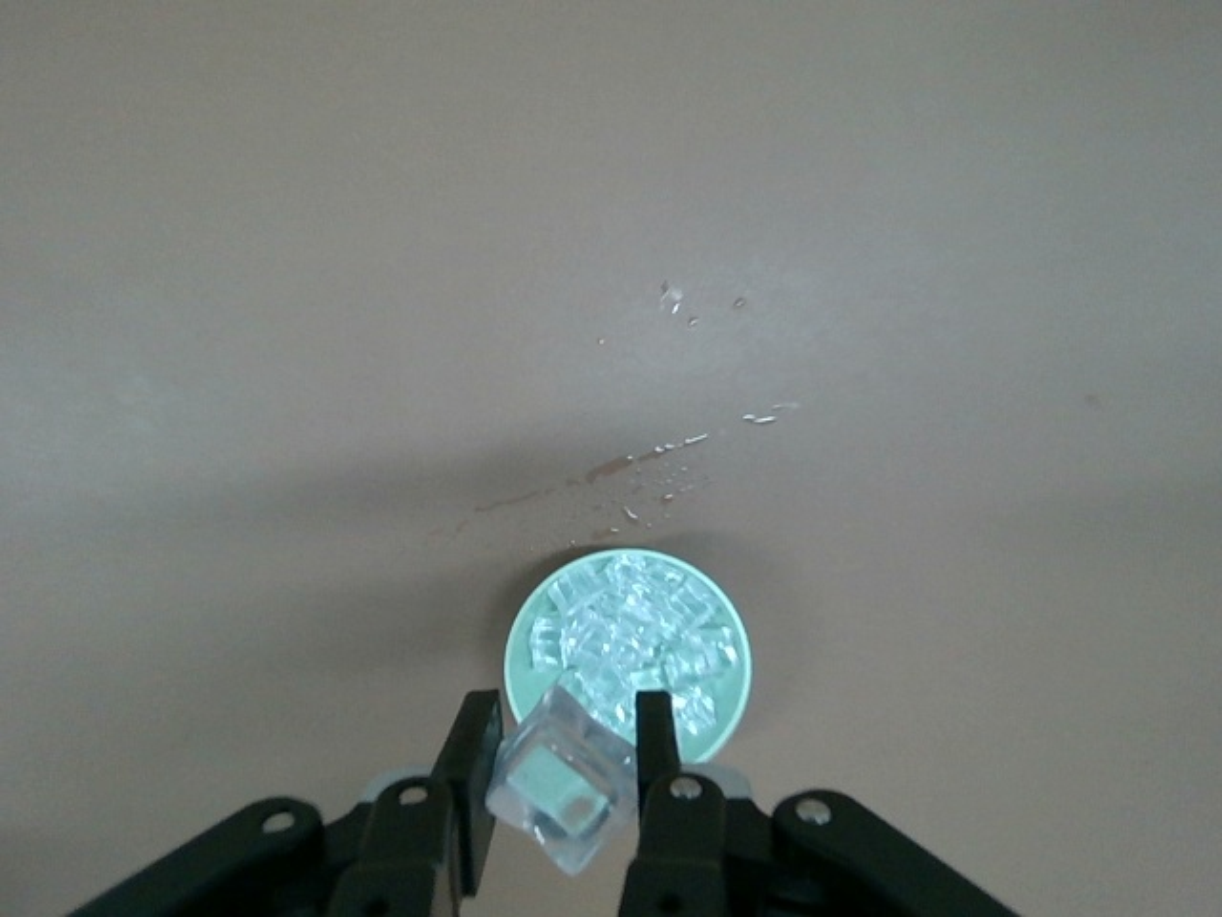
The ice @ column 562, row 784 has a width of 0.029 metres.
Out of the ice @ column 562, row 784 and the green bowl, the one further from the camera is the green bowl.
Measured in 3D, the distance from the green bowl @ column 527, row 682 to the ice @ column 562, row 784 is 0.272 metres.
